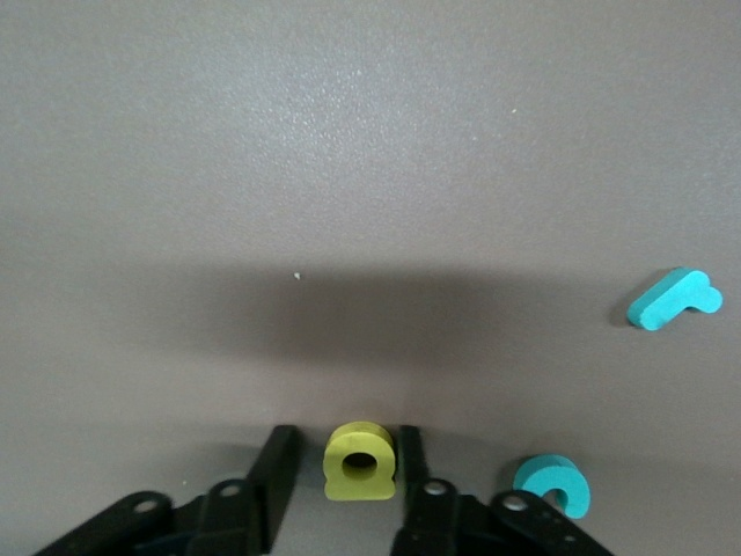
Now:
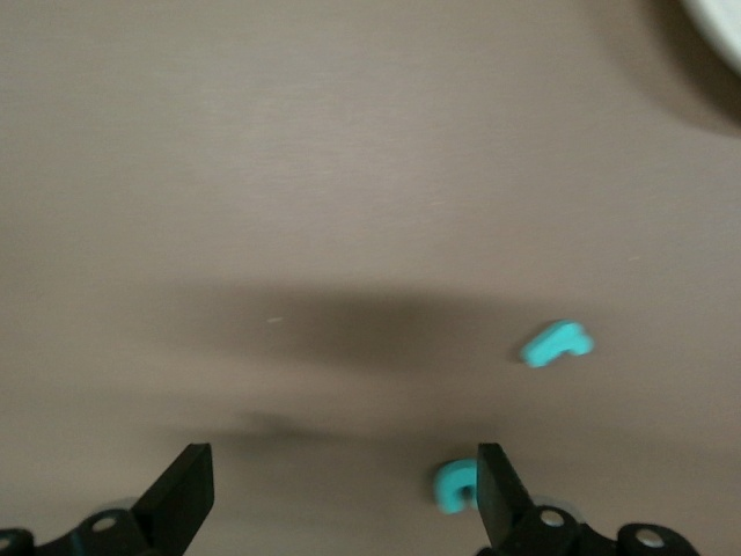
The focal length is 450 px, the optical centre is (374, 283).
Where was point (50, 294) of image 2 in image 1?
[8, 251]
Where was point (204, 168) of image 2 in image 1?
[201, 73]
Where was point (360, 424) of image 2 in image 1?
[417, 411]
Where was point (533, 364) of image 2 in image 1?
[644, 326]
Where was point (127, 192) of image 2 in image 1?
[102, 110]
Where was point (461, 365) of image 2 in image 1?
[548, 331]
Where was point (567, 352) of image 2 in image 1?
[691, 310]
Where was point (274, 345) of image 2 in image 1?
[303, 310]
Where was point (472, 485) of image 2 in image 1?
[564, 488]
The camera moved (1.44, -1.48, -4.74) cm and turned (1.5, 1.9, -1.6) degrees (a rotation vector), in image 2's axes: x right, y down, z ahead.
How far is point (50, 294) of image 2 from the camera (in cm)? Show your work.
Match in image 1: (8, 251)
Lens distortion: small
Without the rotation = (8, 251) rotated by (-1.5, -1.9, 1.6) degrees = (-16, 251)
Shift in x = -16 - 50 = -66 px
Pixels from centre = -16 - 374 = -390 px
Depth = (focal length × move right - pixels from centre × move ahead) / shift = (450 × 1.44 - (-390) × (-4.74)) / (-66) = (648 - 1848.6) / (-66) = -1200.6 / (-66) = 18.2 cm
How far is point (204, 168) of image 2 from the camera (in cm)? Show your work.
Match in image 1: (201, 73)
Lens distortion: small
Without the rotation = (201, 73) rotated by (-1.5, -1.9, 1.6) degrees = (192, 80)
Shift in y = 80 - 168 = -88 px
Pixels from centre = 80 - 283 = -203 px
Depth = (focal length × move down - pixels from centre × move ahead) / shift = (450 × (-1.48) - (-203) × (-4.74)) / (-88) = (-666 - 962.22) / (-88) = -1628.22 / (-88) = 18.5 cm
